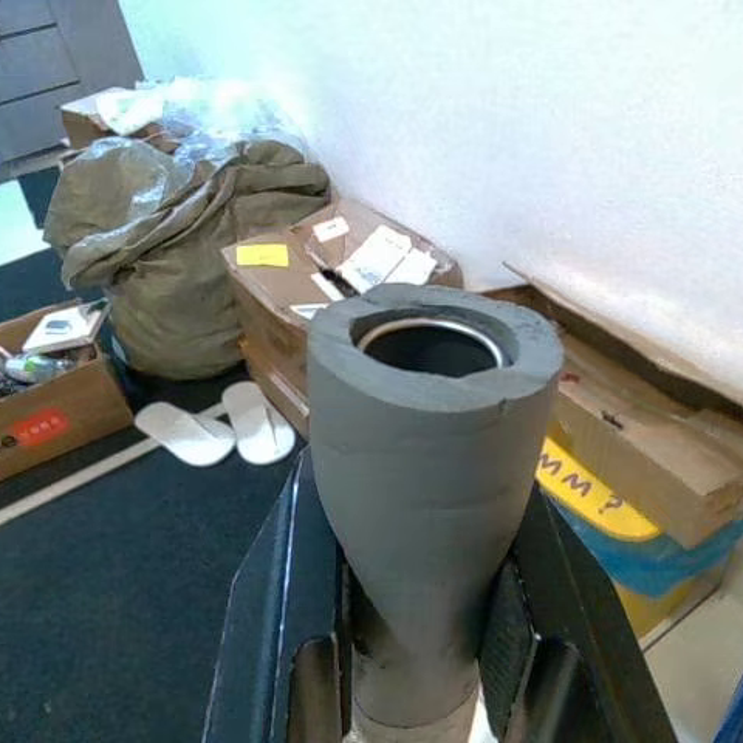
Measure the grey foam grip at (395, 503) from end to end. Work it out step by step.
True size ~ 5.0 cm
Edge pixels: (356, 657), (450, 290)
Size in pixels = sqrt((450 - 356)**2 + (657 - 290)**2) = 379 px
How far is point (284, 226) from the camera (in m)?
1.246
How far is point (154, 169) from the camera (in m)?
1.253
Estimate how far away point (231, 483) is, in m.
1.109
